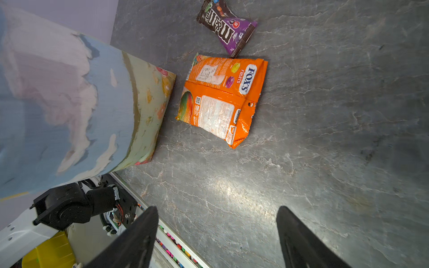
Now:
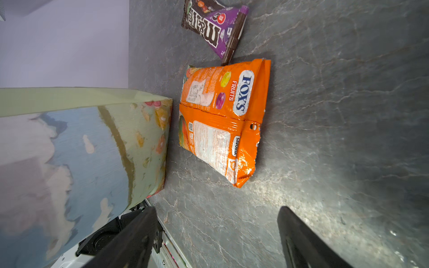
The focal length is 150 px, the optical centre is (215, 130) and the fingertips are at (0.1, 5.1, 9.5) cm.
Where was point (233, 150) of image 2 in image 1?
[234, 119]
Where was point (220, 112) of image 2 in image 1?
[228, 90]
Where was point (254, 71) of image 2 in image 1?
[257, 66]
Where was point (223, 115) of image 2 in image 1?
[230, 92]
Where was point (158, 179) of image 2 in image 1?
[152, 146]
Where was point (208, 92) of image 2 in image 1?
[220, 74]
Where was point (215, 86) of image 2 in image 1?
[226, 71]
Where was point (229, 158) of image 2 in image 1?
[230, 124]
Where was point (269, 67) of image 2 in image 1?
[266, 65]
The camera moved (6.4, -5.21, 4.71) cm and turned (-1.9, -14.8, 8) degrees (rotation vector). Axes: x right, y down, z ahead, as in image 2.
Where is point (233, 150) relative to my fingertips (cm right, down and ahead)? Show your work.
In image 1: (234, 119)
Lens distortion: small
Without the rotation = (234, 119) rotated by (1.9, 14.8, -8) degrees = (273, 107)
Disparity in y = 107 - 150 = -43 px
Pixels from centre = 107 - 130 = -23 px
Depth = (focal length * move down - pixels from centre * move ahead) / disparity = (150 * (-5.21) - (-23) * 4.71) / (-43) = (-781.5 - (-108.33)) / (-43) = -673.17 / (-43) = 15.7 cm
Right of the camera: about 1.8 cm
Down from the camera: about 1.9 cm
Offset = (right, down, depth) - fingertips = (1.8, 1.9, 15.7) - (0.1, 5.1, 9.5) = (1.7, -3.2, 6.2) cm
Between the fingers? no
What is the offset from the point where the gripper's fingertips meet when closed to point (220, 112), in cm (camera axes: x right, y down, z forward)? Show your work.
In image 1: (228, 90)
Lens distortion: small
Without the rotation = (228, 90) rotated by (1.9, 14.8, -8) degrees = (262, 78)
Disparity in x = 262 - 220 = 42 px
Pixels from centre = 262 - 215 = 47 px
Depth = (focal length * move right - pixels from centre * move ahead) / disparity = (150 * 6.4 - 47 * 4.71) / 42 = (960 - 221.37) / 42 = 738.63 / 42 = 17.6 cm
Right of the camera = (x - centre x) * depth / focal length = (220 - 215) * 17.6 / 150 = 0.6 cm
Down from the camera = (y - centre y) * depth / focal length = (112 - 130) * 17.6 / 150 = -2.1 cm
Offset = (right, down, depth) - fingertips = (0.6, -2.1, 17.6) - (0.1, 5.1, 9.5) = (0.5, -7.2, 8.1) cm
Between the fingers? no
